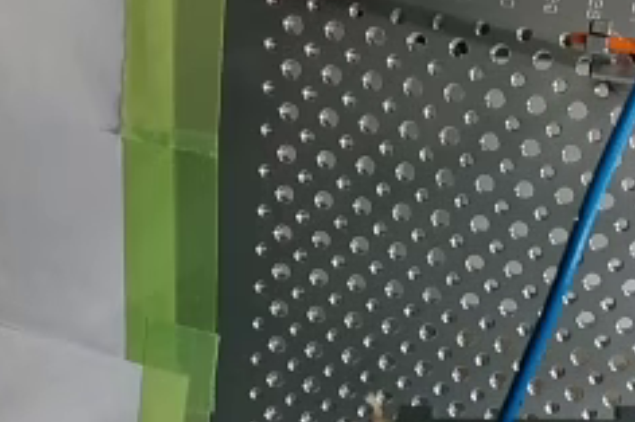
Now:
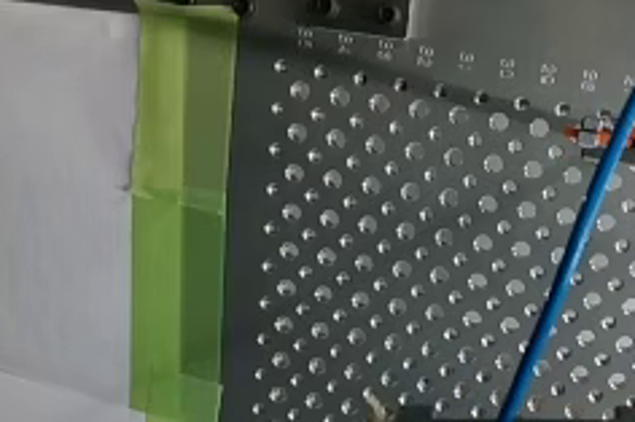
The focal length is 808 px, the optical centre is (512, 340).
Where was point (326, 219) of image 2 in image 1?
[323, 160]
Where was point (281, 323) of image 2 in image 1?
[278, 270]
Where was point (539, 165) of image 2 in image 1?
[543, 99]
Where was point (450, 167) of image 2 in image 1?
[450, 104]
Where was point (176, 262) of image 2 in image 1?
[169, 207]
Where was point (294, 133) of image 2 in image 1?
[288, 69]
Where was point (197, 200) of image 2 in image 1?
[189, 142]
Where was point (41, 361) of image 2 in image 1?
[34, 312]
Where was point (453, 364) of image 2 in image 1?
[455, 310]
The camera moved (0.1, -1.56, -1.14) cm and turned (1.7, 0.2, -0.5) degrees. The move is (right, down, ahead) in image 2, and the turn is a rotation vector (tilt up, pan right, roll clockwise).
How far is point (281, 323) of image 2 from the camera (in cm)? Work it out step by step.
In image 1: (278, 270)
Lens distortion: small
With the camera's turn undone = (278, 270) rotated by (-1.7, -0.2, 0.5) degrees = (276, 292)
Disparity in y = 292 - 323 = -31 px
Pixels from centre = 292 - 340 = -48 px
Depth = (focal length * move down - pixels from centre * move ahead) / disparity = (808 * (-1.56) - (-48) * (-1.14)) / (-31) = (-1260.48 - 54.72) / (-31) = -1315.2 / (-31) = 42.4 cm
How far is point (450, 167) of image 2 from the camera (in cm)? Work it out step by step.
In image 1: (450, 104)
Lens distortion: small
With the camera's turn undone = (450, 104) rotated by (-1.7, -0.2, 0.5) degrees = (450, 129)
Disparity in y = 129 - 167 = -38 px
Pixels from centre = 129 - 340 = -211 px
Depth = (focal length * move down - pixels from centre * move ahead) / disparity = (808 * (-1.56) - (-211) * (-1.14)) / (-38) = (-1260.48 - 240.54) / (-38) = -1501.02 / (-38) = 39.5 cm
